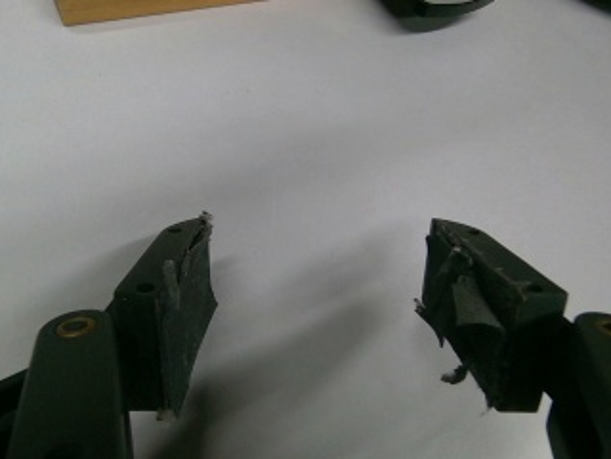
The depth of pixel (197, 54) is 142 millimeters.
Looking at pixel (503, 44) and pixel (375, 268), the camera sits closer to pixel (375, 268).
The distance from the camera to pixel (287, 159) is 135 millimeters.
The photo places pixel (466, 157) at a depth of 158 millimeters.
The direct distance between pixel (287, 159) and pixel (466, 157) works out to 70 millimeters.
